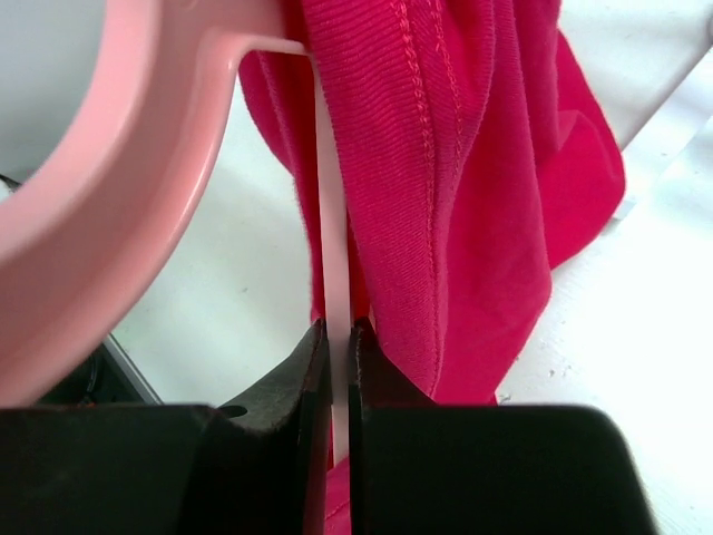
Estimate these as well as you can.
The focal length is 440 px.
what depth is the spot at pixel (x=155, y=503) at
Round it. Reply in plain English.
It's about 3 cm away.

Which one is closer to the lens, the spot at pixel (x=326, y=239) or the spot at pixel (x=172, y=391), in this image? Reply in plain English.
The spot at pixel (x=326, y=239) is nearer the lens.

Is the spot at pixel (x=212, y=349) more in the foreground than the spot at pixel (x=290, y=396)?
no

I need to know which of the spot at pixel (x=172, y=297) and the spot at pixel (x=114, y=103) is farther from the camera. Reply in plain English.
The spot at pixel (x=172, y=297) is deeper.

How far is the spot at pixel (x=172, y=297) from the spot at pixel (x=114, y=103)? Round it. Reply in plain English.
Straight line: 36 cm.

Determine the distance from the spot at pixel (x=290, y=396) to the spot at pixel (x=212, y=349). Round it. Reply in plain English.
About 31 cm, straight-line.

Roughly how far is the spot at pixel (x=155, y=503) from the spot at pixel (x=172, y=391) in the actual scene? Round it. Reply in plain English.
~37 cm

